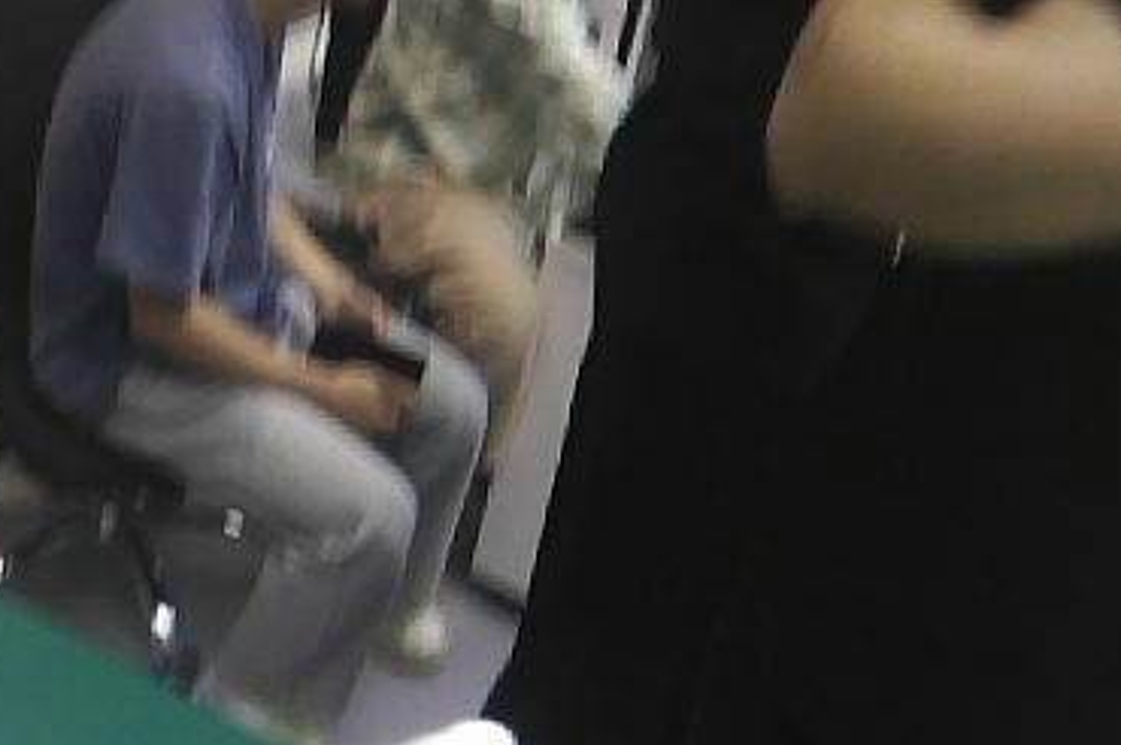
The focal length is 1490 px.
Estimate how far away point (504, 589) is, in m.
2.355
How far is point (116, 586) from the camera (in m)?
2.196
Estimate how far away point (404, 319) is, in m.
2.119
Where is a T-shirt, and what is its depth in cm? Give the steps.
Position in the image: (153, 198)
Edge pixels: (43, 181), (271, 181)
Size in the image = 271 - 43 = 228 px
Physical size ≈ 23.9 cm
Depth = focal length × physical size / size in the image = 1490 × 23.9 / 228 = 156.2 cm
